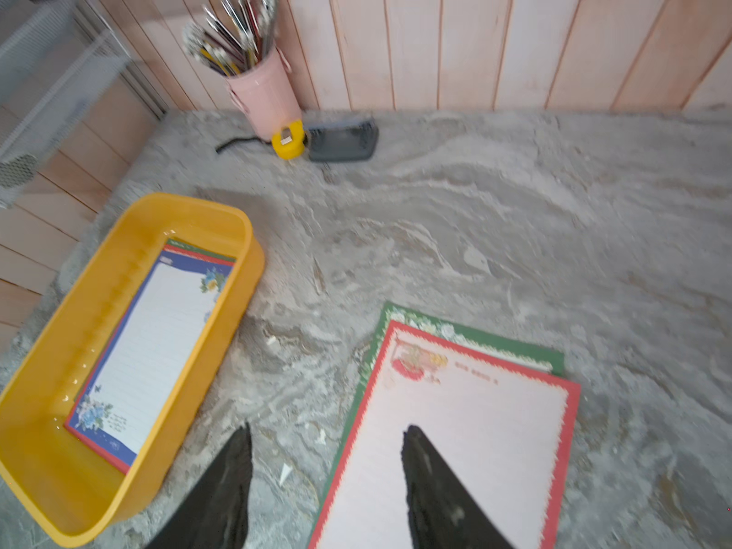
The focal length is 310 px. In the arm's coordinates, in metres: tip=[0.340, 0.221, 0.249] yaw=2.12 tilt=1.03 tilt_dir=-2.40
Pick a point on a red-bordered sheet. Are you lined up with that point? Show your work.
Red-bordered sheet: pixel (452, 427)
Going straight down, the gripper lands at: (406, 459)
Offset right in the picture ≈ 0.044 m
Offset up in the picture ≈ 0.024 m
Picture right, in the arm's axes = (cos(yaw), sin(yaw)) = (cos(2.12), sin(2.12)) = (-0.522, 0.853)
Picture up, in the arm's axes = (-sin(yaw), cos(yaw)) = (-0.853, -0.522)
Move = offset right × picture right + offset up × picture up = 0.044 × (-0.522, 0.853) + 0.024 × (-0.853, -0.522) = (-0.043, 0.025) m
Target = tip + move = (0.340, 0.221) + (-0.043, 0.025) = (0.297, 0.246) m
Length of the move = √((-0.043)² + 0.025²) = 0.050 m
Lined up (within 0.02 m)? 0.050 ≥ 0.02, so no
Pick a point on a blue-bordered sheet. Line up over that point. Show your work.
Blue-bordered sheet: pixel (154, 346)
Going straight down, the gripper lands at: (406, 459)
Offset right in the picture ≈ -0.321 m
Offset up in the picture ≈ 0.123 m
Picture right, in the arm's axes = (cos(yaw), sin(yaw)) = (cos(2.12), sin(2.12)) = (-0.522, 0.853)
Picture up, in the arm's axes = (-sin(yaw), cos(yaw)) = (-0.853, -0.522)
Move = offset right × picture right + offset up × picture up = -0.321 × (-0.522, 0.853) + 0.123 × (-0.853, -0.522) = (0.063, -0.338) m
Target = tip + move = (0.340, 0.221) + (0.063, -0.338) = (0.403, -0.117) m
Length of the move = √(0.063² + (-0.338)²) = 0.344 m
Lined up before moving (within 0.02 m)? 0.344 ≥ 0.02, so no
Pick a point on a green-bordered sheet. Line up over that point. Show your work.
Green-bordered sheet: pixel (478, 337)
Going straight down, the gripper lands at: (406, 459)
Offset right in the picture ≈ 0.083 m
Offset up in the picture ≈ 0.099 m
Picture right, in the arm's axes = (cos(yaw), sin(yaw)) = (cos(2.12), sin(2.12)) = (-0.522, 0.853)
Picture up, in the arm's axes = (-sin(yaw), cos(yaw)) = (-0.853, -0.522)
Move = offset right × picture right + offset up × picture up = 0.083 × (-0.522, 0.853) + 0.099 × (-0.853, -0.522) = (-0.128, 0.019) m
Target = tip + move = (0.340, 0.221) + (-0.128, 0.019) = (0.212, 0.240) m
Length of the move = √((-0.128)² + 0.019²) = 0.129 m
Lined up before moving (within 0.02 m)? 0.129 ≥ 0.02, so no
